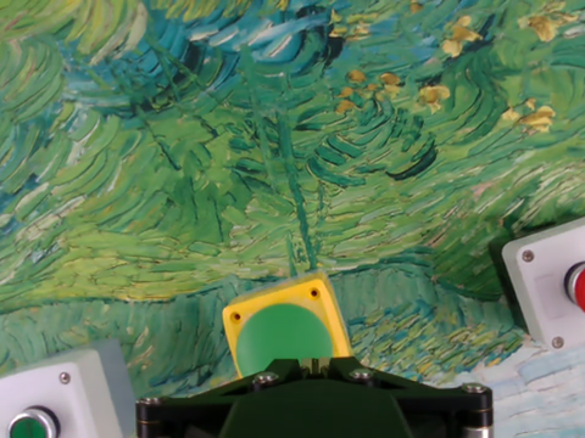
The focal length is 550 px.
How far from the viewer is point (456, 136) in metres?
0.41

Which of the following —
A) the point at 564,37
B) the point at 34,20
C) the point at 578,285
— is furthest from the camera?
the point at 34,20

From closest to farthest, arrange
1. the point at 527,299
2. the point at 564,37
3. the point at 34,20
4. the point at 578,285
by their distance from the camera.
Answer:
the point at 578,285, the point at 527,299, the point at 564,37, the point at 34,20

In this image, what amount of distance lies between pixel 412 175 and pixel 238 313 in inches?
6.60

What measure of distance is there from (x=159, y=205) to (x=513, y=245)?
26.2cm

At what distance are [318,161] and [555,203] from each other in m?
0.18

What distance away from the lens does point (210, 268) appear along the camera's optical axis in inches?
16.94

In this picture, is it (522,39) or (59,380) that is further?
(522,39)

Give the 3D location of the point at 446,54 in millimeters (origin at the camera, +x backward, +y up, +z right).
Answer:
(-411, 124, 116)

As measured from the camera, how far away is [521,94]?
40.7 centimetres

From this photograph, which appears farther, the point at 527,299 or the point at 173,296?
the point at 173,296

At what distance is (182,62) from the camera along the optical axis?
428 millimetres

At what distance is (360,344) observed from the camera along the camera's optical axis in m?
0.42

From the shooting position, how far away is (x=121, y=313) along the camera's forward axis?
43.7 cm

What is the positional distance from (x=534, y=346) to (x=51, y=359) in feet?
1.16

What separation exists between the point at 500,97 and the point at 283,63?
165 mm

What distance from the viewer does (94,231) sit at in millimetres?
437

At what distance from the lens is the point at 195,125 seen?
42.8cm

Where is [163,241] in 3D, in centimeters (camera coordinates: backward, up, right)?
(-43.3, -1.8, -10.0)

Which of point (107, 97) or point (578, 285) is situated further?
point (107, 97)

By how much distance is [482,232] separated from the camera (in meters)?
0.41

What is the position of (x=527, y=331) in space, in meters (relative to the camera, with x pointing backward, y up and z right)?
(-0.405, -0.084, 0.176)

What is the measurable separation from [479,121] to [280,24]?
0.17 m
